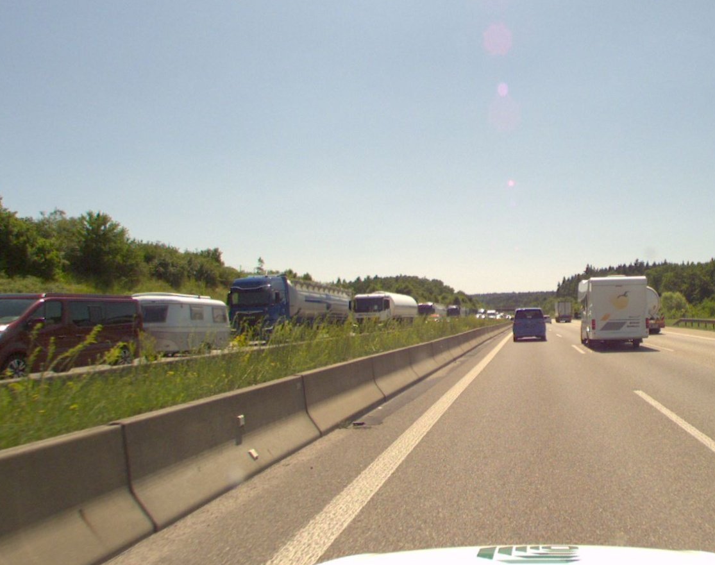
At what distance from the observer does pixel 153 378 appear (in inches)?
266

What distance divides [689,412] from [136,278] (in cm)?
5160

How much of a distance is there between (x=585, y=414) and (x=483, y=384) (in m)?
4.66

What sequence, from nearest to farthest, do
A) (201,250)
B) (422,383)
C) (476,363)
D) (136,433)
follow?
(136,433) < (422,383) < (476,363) < (201,250)

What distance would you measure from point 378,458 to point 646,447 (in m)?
2.94

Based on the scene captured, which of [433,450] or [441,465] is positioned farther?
[433,450]

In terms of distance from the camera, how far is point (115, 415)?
17.1ft

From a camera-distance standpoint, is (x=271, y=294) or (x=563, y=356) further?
(x=271, y=294)

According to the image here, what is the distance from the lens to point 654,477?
16.6 feet

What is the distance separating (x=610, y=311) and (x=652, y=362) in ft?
19.7

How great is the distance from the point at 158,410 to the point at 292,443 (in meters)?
2.22

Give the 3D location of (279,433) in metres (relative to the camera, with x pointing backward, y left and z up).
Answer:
(-7.31, 0.77, -1.67)

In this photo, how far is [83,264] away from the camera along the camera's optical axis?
50.7 m

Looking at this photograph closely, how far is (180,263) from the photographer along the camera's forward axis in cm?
6105

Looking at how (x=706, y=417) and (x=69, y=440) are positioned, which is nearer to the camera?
(x=69, y=440)

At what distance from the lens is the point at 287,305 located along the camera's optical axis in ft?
125

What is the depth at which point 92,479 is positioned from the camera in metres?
4.63

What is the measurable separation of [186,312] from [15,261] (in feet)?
86.3

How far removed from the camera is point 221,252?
8595 centimetres

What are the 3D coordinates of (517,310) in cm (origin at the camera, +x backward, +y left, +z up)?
(-3239, -870, -149)

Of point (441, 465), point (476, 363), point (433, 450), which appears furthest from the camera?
point (476, 363)

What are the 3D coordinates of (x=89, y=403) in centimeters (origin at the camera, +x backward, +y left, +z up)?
(-597, 213, -102)

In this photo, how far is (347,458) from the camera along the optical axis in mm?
6833
